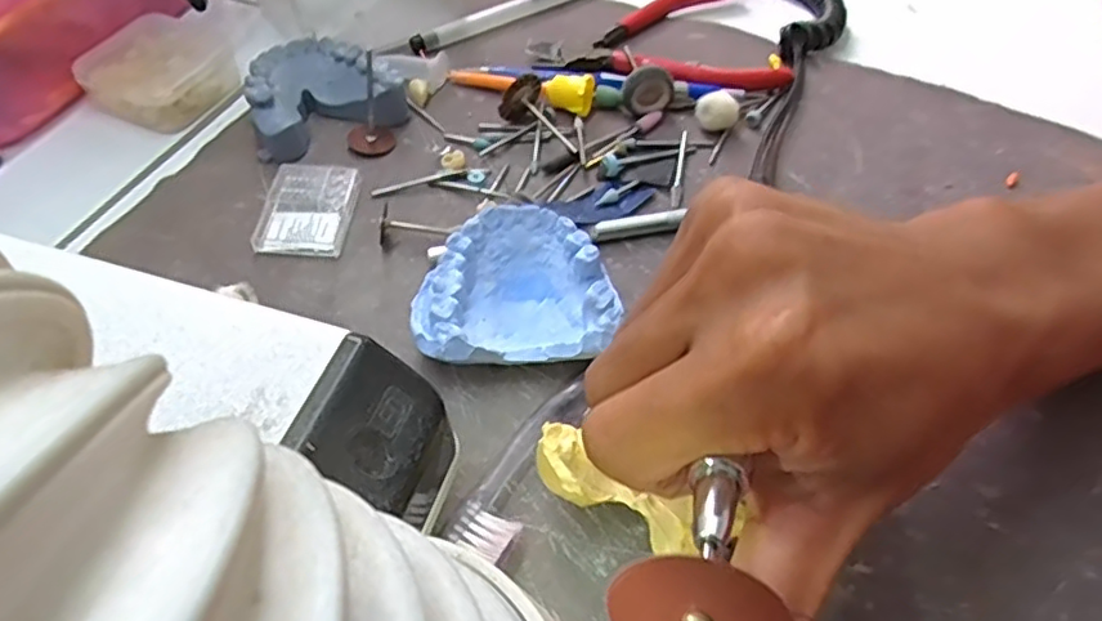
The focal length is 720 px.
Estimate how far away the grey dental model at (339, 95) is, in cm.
32.8
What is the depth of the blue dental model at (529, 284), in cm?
25.6
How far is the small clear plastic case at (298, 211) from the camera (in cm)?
29.6
